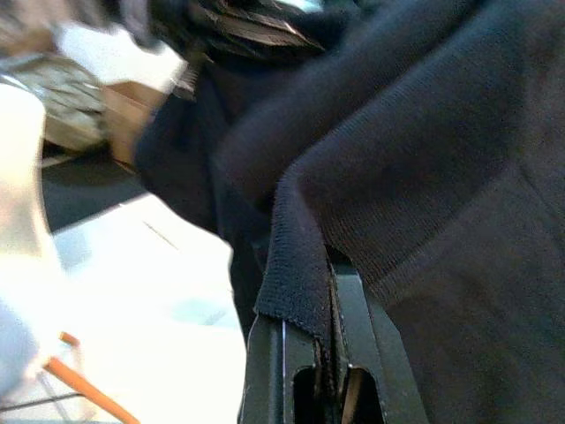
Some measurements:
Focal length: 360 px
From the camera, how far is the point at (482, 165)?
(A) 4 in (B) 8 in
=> A
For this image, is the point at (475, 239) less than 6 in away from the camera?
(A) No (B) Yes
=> B
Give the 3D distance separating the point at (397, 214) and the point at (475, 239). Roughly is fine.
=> 1 in
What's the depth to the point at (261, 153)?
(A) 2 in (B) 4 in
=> B
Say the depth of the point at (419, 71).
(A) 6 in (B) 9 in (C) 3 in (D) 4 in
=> D
